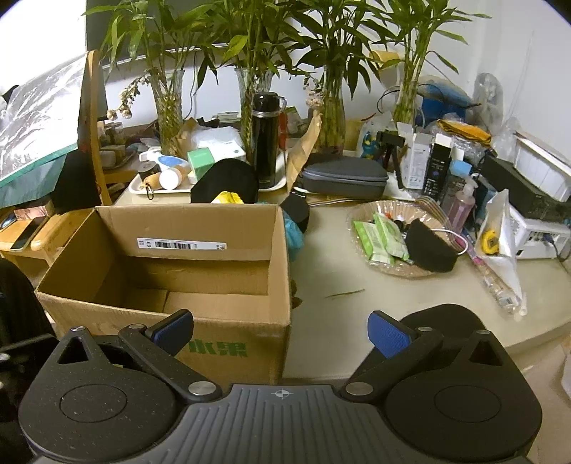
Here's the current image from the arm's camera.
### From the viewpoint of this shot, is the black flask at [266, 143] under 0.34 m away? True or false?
false

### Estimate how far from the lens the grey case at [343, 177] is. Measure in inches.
23.2 in or so.

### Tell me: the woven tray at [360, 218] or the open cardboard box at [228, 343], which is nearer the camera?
Pretty sure it's the open cardboard box.

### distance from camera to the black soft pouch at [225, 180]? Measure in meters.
Its depth is about 0.506 m.

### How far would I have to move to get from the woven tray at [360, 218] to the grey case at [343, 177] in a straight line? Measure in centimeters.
roughly 10.4 cm

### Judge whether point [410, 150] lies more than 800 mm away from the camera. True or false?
false

